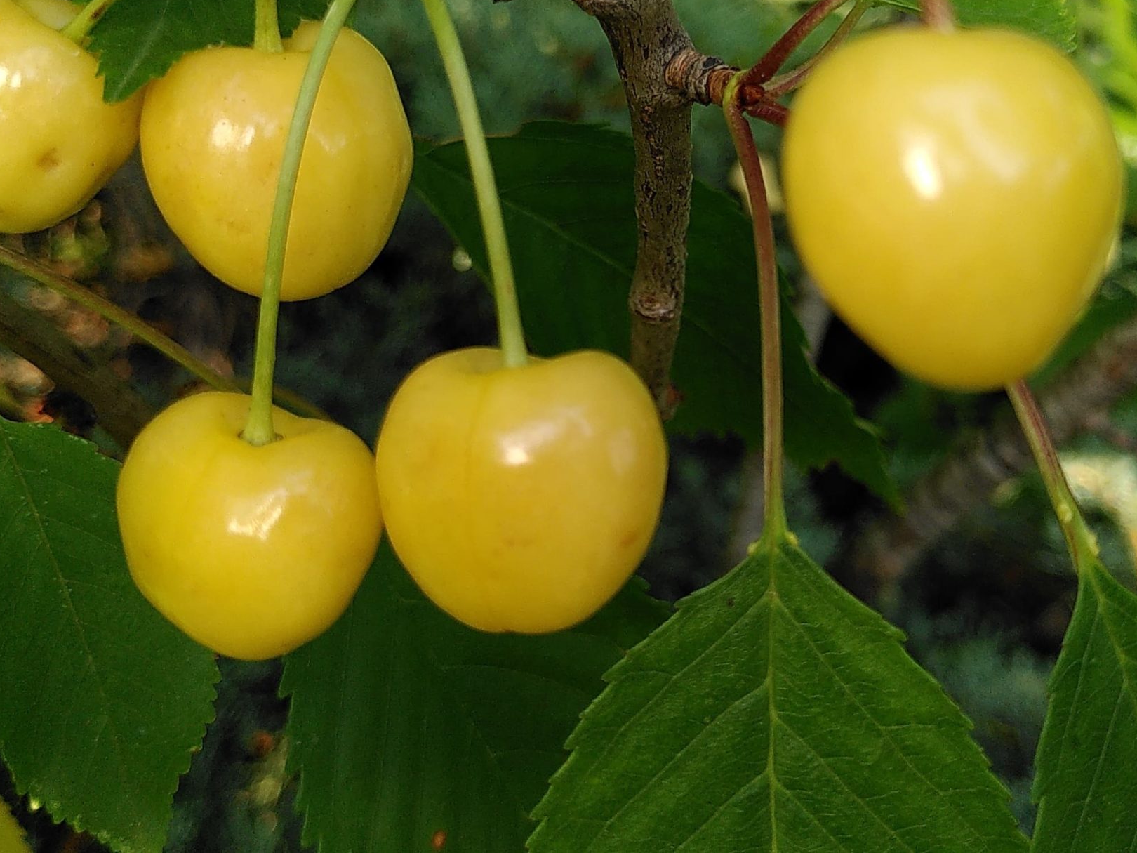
Query: The ripe yellow cherry at (954,198) and the green cherry stem at (288,180): which of them is farther from the lens? Use a full sentence.
Result: Of the ripe yellow cherry at (954,198) and the green cherry stem at (288,180), the one sitting further away is the green cherry stem.
Query: Say the depth of point (423,474). In centimetres, please. Use a full sentence.
Result: The picture puts point (423,474) at a depth of 11.9 cm.
Query: Estimate the distance from the camera to point (380,177). In centimetres, please. Use a full sentence.
Result: In this image, the depth of point (380,177) is roughly 12.9 cm.
Query: distance the ripe yellow cherry at (954,198) and the green cherry stem at (288,180)
In centimetres, please. Use a full sentence.
Result: distance from the ripe yellow cherry at (954,198) to the green cherry stem at (288,180) is roughly 5.0 cm
Query: Give me the range from the camera to point (955,343). In centimetres, please. Use a full sentence.
Result: From the lens, point (955,343) is about 10.0 cm away.
Query: Between point (955,343) and point (898,300), how far is it? In centimetres, please. Use a full sentence.
Result: The segment joining point (898,300) and point (955,343) has a length of 0.5 cm.
Query: How far into the scene is point (898,300), counting from the camera? In centimetres, please. Use a full sentence.
Result: Point (898,300) appears at a camera distance of 9.9 cm.
Query: Please estimate how far point (423,474) lies from point (380,177). In centimetres, please. Use a full sentence.
Result: The direct distance between point (423,474) and point (380,177) works out to 2.6 cm.
